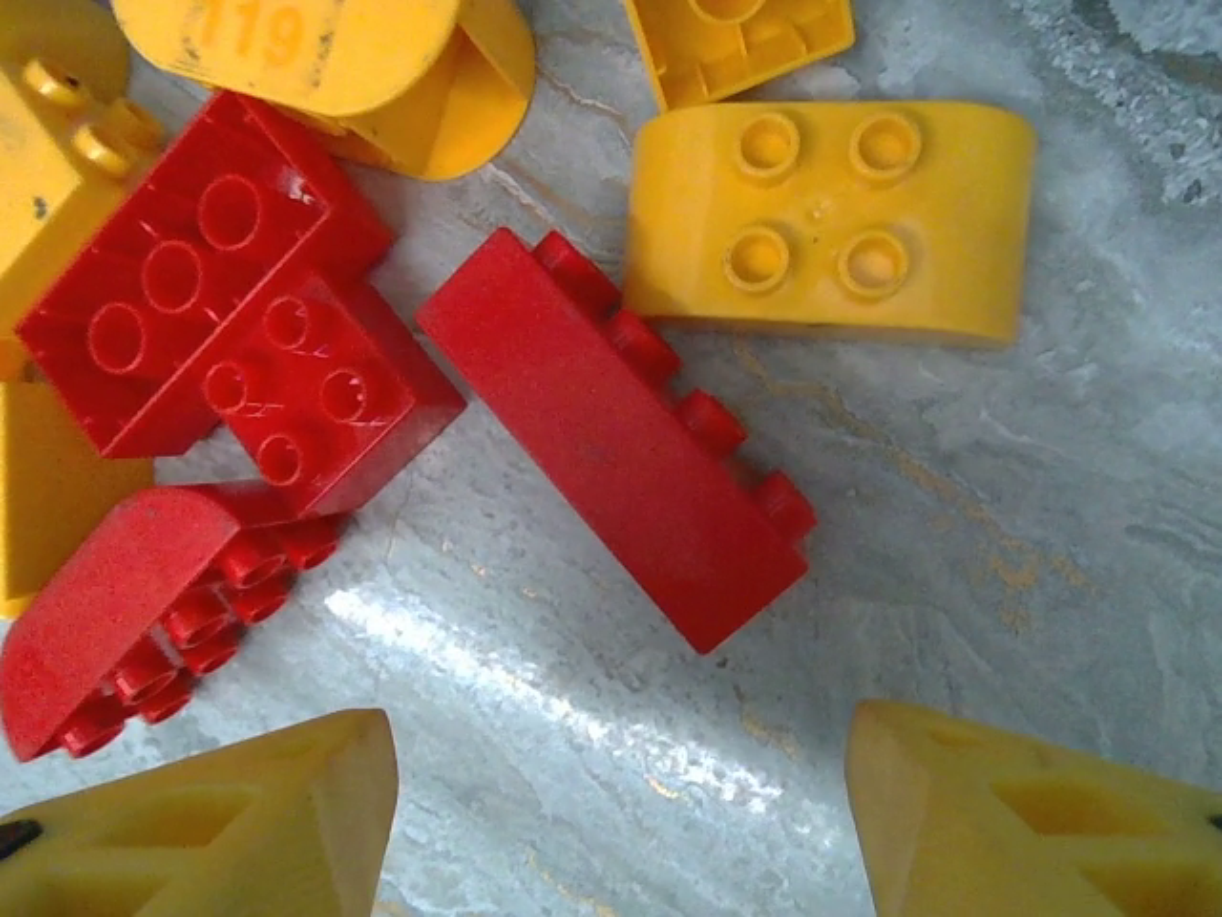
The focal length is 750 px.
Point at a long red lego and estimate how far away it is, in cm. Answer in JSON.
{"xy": [611, 432], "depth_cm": 10.2}
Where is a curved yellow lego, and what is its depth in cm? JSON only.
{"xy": [833, 220], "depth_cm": 10.6}
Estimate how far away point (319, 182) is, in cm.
12.2
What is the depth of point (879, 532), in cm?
12.4
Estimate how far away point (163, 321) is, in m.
0.13
